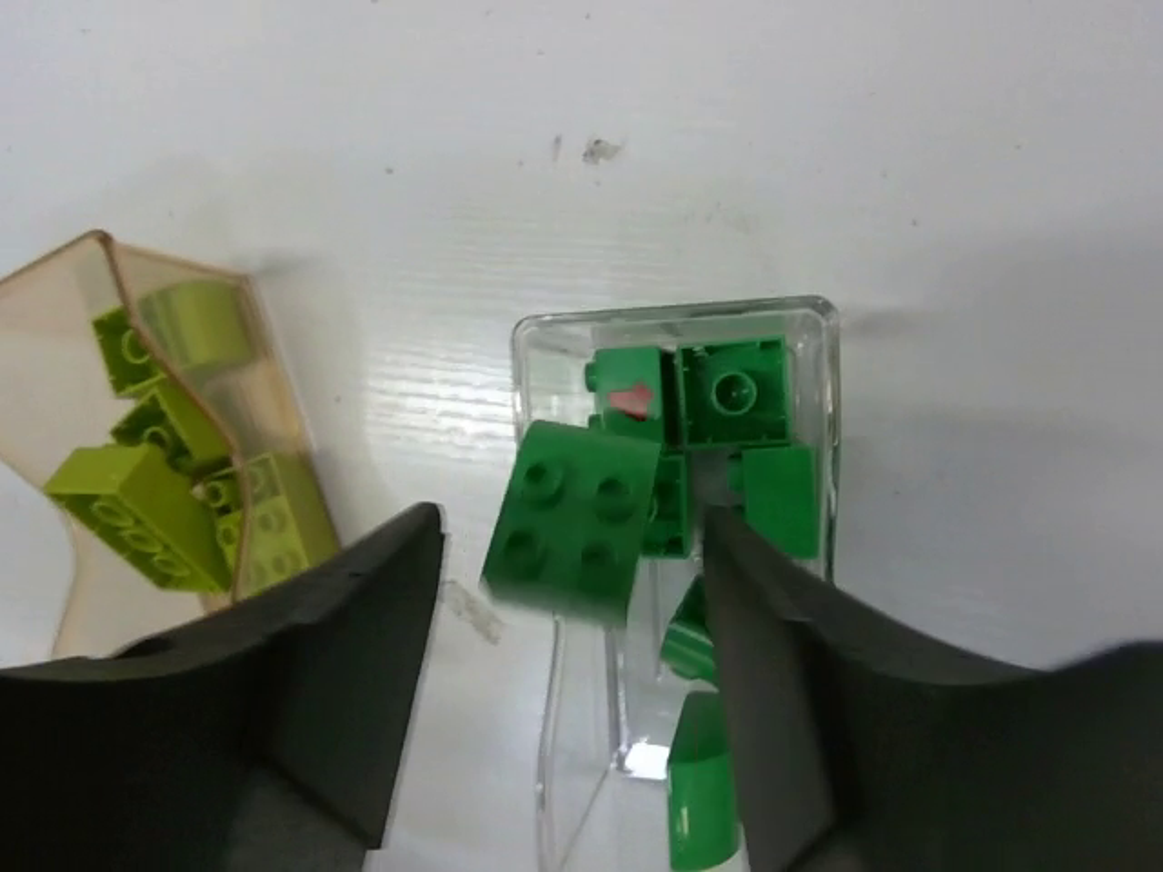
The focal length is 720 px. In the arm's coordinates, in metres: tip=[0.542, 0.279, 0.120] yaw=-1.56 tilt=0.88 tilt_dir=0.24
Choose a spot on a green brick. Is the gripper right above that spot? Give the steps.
Green brick: pixel (575, 509)
Going straight down, the gripper lands at: (569, 522)
Gap right in the picture: about 0.006 m
Gap up in the picture: about 0.005 m
Picture right, in the arm's axes = (cos(yaw), sin(yaw)) = (cos(-1.56), sin(-1.56)) = (0.011, -1.000)
Picture up, in the arm's axes = (-sin(yaw), cos(yaw)) = (1.000, 0.011)
Move = gap right * picture right + gap up * picture up = 0.006 * (0.011, -1.000) + 0.005 * (1.000, 0.011) = (0.005, -0.006) m
New position = tip + move = (0.542, 0.279) + (0.005, -0.006) = (0.547, 0.273) m
Distance to move = sqrt(0.005^2 + (-0.006)^2) = 0.008 m
Lined up (within 0.02 m)? 0.008 < 0.02, so yes
